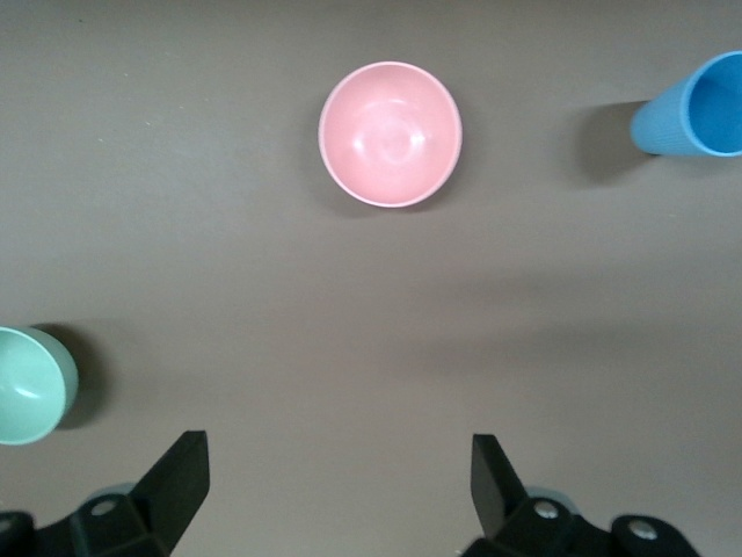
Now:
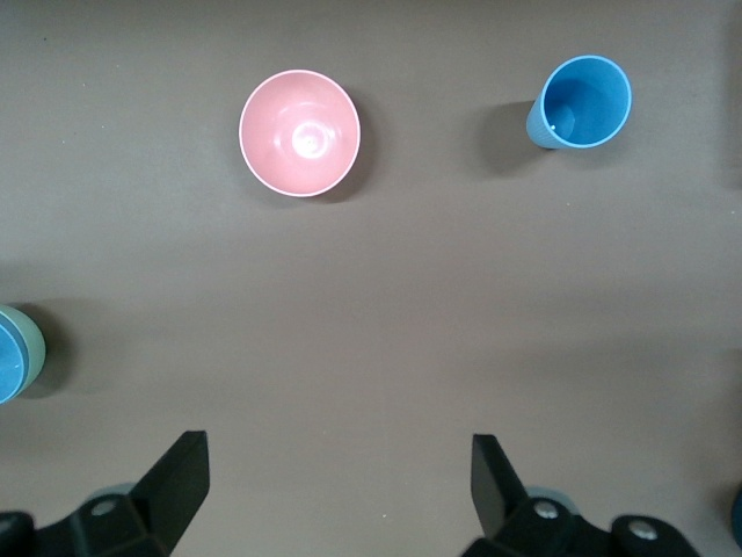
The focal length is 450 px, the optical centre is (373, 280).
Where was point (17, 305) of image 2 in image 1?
[44, 327]
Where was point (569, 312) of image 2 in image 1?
[668, 332]
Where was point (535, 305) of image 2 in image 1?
[632, 325]
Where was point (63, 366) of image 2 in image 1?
[96, 394]
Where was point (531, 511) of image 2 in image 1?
on the gripper
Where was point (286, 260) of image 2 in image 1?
[360, 276]
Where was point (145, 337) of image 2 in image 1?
[194, 362]
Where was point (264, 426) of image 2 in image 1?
[329, 459]
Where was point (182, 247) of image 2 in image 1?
[239, 261]
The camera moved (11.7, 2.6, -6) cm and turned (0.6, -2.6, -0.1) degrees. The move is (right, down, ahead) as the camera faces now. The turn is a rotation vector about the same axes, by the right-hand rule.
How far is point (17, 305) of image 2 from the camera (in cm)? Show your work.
In image 1: (44, 327)
Lens distortion: small
Corrected for the turn = (44, 327) rotated by (-0.6, 2.6, 0.1) degrees = (74, 330)
Shift in x = 74 - 17 = 57 px
Pixels from centre = 74 - 373 = -299 px
Depth = (focal length · move right - pixels from centre · move ahead) / shift = (450 · 11.7 - (-299) · (-6)) / 57 = (5265 - 1794) / 57 = 3471 / 57 = 60.9 cm
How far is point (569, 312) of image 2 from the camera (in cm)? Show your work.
In image 1: (668, 332)
Lens distortion: small
Corrected for the turn = (668, 332) rotated by (-0.6, 2.6, 0.1) degrees = (698, 339)
Shift in x = 698 - 569 = 129 px
Pixels from centre = 698 - 373 = 325 px
Depth = (focal length · move right - pixels from centre · move ahead) / shift = (450 · 11.7 - 325 · (-6)) / 129 = (5265 - (-1950)) / 129 = 7215 / 129 = 55.9 cm
